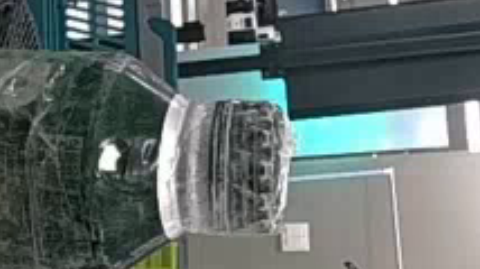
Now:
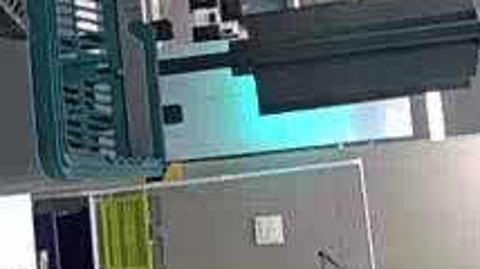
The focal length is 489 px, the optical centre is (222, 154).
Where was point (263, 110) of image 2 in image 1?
[292, 115]
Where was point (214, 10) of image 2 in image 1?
[250, 14]
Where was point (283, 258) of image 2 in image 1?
[309, 267]
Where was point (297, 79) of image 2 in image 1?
[328, 84]
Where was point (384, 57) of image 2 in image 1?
[420, 63]
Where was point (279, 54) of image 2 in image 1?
[313, 58]
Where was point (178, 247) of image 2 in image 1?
[203, 250]
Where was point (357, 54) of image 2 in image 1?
[392, 60]
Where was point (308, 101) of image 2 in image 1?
[339, 107]
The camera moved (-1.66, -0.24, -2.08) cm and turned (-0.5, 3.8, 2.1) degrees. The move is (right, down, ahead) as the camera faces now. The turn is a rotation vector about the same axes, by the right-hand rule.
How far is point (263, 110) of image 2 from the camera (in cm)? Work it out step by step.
Match in image 1: (292, 115)
Lens distortion: small
Corrected for the turn = (292, 115) rotated by (0.5, -3.8, -2.1) degrees = (258, 109)
Parallax in x = 258 − 263 = -5 px, too small to triangulate
Estimated depth ≈ 162.5 cm
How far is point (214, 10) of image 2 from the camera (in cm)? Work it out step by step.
Match in image 1: (250, 14)
Lens distortion: small
Corrected for the turn = (250, 14) rotated by (0.5, -3.8, -2.1) degrees = (212, 9)
Parallax in x = 212 − 214 = -2 px, too small to triangulate
Estimated depth ≈ 618.7 cm
